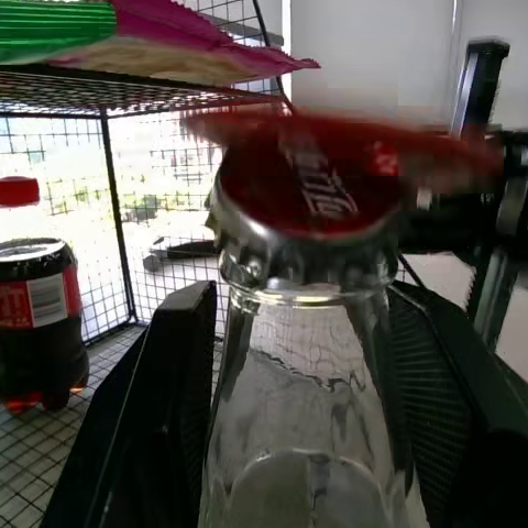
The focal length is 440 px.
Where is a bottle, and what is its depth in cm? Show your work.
Location: (23, 266)
Edge pixels: (14, 177), (41, 401)
Size in the image = sqrt((41 - 14)^2 + (401 - 177)^2) = 226 px
Physical size: about 15.3 cm
Distance = focal length * physical size / size in the image = 440 * 15.3 / 226 = 29.8 cm
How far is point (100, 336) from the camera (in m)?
0.421
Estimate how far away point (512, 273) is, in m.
0.155
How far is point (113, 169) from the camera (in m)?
0.427
